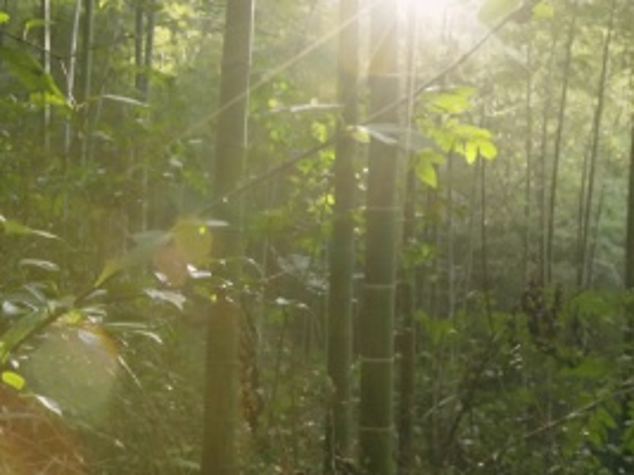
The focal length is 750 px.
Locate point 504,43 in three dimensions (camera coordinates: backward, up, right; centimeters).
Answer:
(-881, 230, 220)

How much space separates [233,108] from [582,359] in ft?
5.98

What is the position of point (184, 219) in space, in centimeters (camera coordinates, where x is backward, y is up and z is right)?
(-66, 2, -12)

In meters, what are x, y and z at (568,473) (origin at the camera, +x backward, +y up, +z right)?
(-3.20, -0.92, 0.99)

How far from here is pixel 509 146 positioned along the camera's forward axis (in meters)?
12.9

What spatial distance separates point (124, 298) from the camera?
2.26 feet

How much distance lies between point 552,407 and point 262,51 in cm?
816

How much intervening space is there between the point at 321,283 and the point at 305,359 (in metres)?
1.37

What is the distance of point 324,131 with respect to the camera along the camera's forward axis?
2405mm

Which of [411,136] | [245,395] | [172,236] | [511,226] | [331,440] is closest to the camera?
[172,236]

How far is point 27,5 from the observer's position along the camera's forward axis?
9100mm

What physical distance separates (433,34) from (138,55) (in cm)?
304

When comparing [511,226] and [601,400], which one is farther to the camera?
[511,226]

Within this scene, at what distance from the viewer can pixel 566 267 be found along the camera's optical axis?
16.9 metres

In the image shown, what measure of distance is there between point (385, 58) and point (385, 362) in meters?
0.90

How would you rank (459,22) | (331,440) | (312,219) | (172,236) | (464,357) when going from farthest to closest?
1. (459,22)
2. (464,357)
3. (312,219)
4. (331,440)
5. (172,236)

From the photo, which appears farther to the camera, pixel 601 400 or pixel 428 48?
pixel 428 48

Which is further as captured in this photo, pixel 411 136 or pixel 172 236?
pixel 411 136

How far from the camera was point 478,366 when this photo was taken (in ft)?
9.70

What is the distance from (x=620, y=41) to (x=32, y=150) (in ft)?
26.7

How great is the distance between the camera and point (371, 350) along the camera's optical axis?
2203mm

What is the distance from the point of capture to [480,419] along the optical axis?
5420 millimetres

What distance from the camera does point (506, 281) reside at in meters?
16.0
